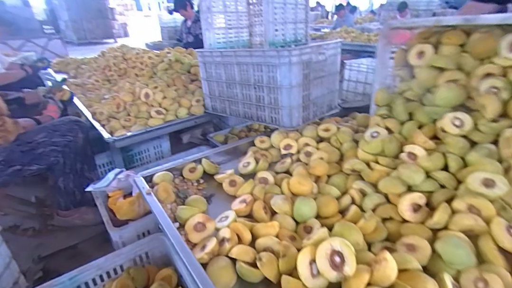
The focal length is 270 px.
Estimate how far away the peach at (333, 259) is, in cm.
44.2
